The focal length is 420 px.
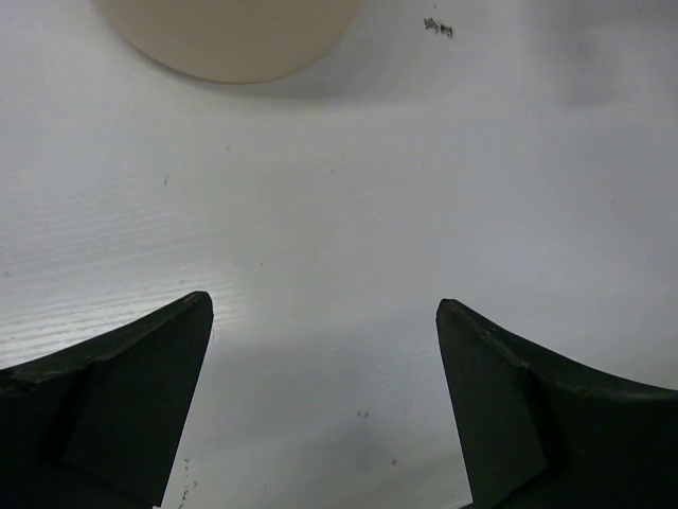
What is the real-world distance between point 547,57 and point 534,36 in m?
0.02

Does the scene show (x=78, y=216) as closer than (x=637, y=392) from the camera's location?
No

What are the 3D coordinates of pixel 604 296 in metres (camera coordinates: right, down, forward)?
(0.234, 0.033, 0.363)

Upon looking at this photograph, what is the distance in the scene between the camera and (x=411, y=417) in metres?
0.30

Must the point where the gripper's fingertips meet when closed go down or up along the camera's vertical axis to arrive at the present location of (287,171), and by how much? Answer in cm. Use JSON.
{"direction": "up", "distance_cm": 8.1}

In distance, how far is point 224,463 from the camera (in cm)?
26.0

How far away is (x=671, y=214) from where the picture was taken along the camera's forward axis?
40.3cm

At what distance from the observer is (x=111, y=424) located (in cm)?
8.7

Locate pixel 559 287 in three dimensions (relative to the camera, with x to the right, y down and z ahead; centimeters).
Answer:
(18.8, 2.5, 35.2)

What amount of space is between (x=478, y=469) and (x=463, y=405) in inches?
0.67

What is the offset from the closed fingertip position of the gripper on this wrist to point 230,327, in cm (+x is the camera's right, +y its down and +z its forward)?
(-6.6, 2.9, 12.8)

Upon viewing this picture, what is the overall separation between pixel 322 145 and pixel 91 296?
190 millimetres

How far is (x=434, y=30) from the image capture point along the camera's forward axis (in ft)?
1.22

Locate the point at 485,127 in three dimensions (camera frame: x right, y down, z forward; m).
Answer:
(0.129, -0.115, 0.365)

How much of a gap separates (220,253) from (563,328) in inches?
11.08

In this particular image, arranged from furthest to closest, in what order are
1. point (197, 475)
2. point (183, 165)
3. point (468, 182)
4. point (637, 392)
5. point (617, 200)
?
point (617, 200) → point (468, 182) → point (183, 165) → point (197, 475) → point (637, 392)

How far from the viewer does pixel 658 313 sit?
1.232 feet

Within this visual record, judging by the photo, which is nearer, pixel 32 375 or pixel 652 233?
pixel 32 375

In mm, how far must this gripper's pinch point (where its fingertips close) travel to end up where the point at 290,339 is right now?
144

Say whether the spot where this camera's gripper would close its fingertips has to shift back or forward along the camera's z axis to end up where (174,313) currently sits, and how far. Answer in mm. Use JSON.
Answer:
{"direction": "back", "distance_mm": 30}

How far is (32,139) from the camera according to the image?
0.27 m

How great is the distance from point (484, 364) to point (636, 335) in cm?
35.1

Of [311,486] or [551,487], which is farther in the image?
[311,486]

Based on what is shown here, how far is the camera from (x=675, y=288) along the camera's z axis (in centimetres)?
38.6

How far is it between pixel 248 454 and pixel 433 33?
37.2cm

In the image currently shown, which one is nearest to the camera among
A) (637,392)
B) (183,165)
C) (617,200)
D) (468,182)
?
(637,392)

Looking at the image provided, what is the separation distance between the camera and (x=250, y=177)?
30.0cm
